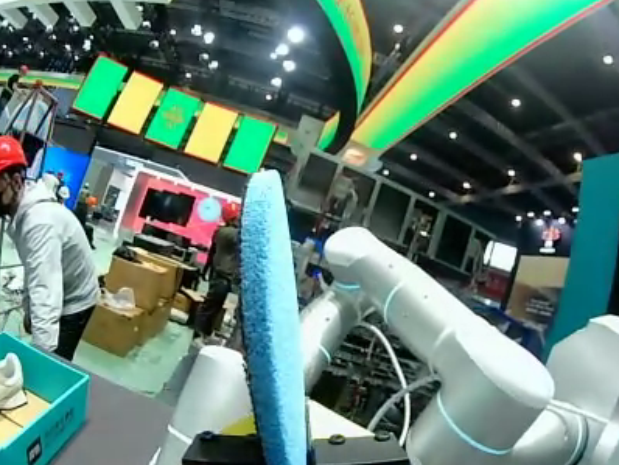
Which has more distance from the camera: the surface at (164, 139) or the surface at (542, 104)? The surface at (164, 139).
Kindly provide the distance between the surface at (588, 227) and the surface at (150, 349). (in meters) 4.10 m.
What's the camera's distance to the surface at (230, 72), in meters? 6.59 m.
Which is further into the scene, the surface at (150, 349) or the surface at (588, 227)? The surface at (150, 349).
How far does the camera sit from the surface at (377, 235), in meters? 2.45 m.
